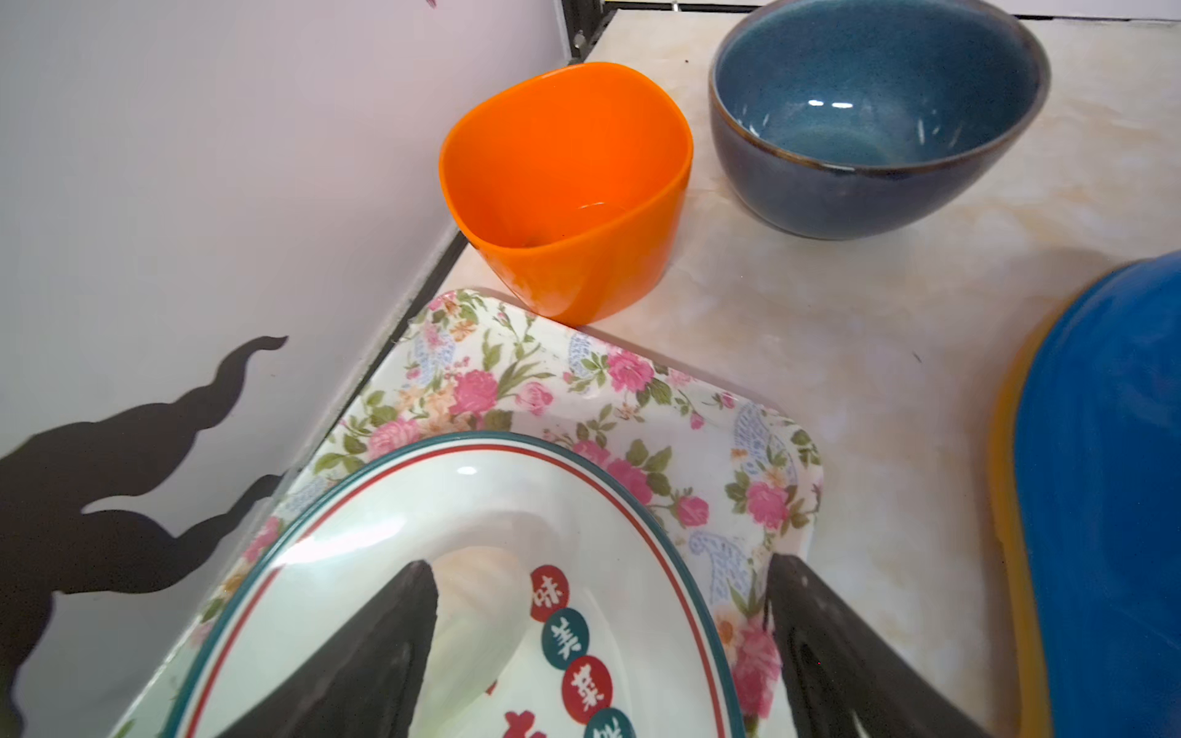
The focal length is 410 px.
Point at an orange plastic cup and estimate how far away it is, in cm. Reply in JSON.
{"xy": [563, 162], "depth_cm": 24.4}
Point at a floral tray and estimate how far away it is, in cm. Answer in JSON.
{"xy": [715, 462], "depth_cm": 18.5}
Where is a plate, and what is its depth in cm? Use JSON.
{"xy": [617, 665], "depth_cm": 14.8}
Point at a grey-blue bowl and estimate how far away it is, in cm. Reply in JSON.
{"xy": [871, 101], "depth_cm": 23.9}
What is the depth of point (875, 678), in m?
0.062
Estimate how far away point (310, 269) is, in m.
0.260
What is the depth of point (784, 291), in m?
0.222
